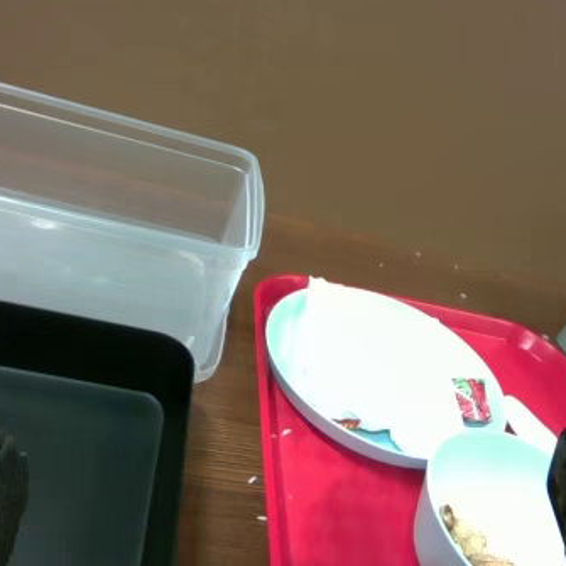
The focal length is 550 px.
The remaining forward travel before the fingers are even with the red tray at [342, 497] is 6.0 in.
Seen from the hand camera, aiming at the red tray calls for a shift down.
For alignment with the red tray, the direction of travel is right.
